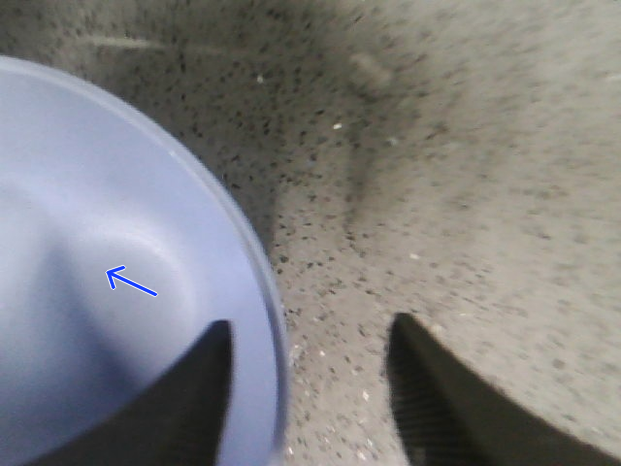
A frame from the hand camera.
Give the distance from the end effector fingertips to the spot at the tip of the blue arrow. 94 mm
